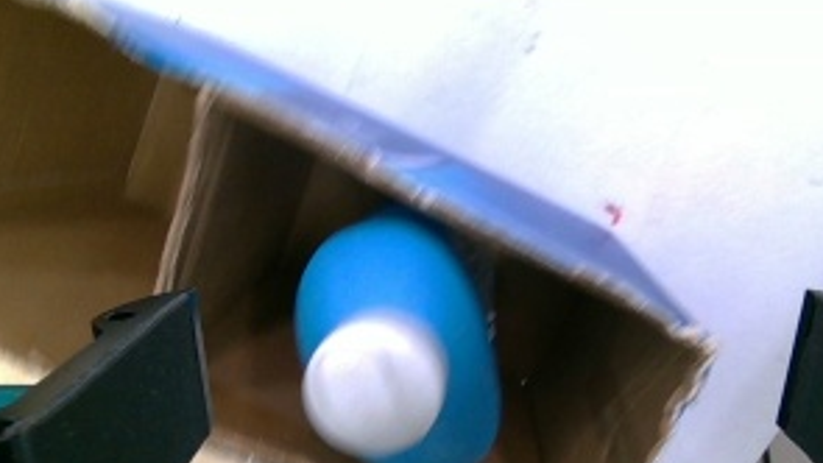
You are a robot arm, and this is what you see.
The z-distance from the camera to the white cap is 13.2 centimeters.
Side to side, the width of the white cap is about 3.1 centimeters.
